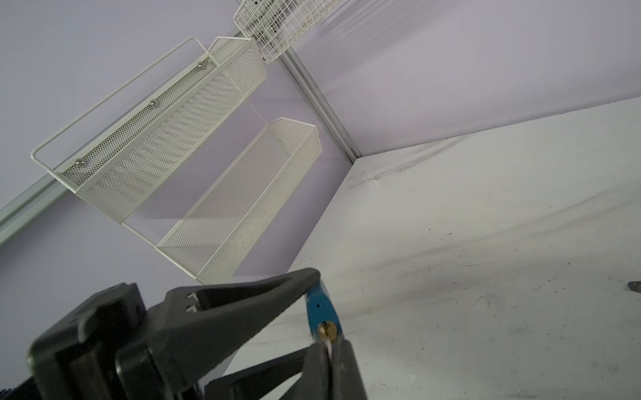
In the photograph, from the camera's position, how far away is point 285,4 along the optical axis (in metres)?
0.537

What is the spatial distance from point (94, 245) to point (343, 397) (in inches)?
20.71

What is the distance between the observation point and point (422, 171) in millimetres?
530

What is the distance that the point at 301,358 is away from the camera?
0.149 meters

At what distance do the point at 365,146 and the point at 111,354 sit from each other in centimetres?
71.5

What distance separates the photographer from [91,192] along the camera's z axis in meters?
0.322

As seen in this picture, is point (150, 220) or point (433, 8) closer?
point (433, 8)

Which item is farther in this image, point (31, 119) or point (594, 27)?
point (31, 119)

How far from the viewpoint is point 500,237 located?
1.123 ft

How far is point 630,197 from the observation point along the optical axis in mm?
279

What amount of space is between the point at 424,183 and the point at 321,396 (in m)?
0.484

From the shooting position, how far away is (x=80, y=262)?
43.2 cm

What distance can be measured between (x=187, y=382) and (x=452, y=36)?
1.786ft

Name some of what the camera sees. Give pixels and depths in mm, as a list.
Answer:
- thin silver key (327, 350): 89 mm

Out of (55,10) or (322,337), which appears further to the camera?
(55,10)

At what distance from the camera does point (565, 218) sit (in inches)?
12.07

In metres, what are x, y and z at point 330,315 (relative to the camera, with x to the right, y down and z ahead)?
(0.005, 0.053, 0.132)

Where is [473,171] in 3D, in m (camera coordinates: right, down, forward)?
(0.257, -0.046, 0.447)
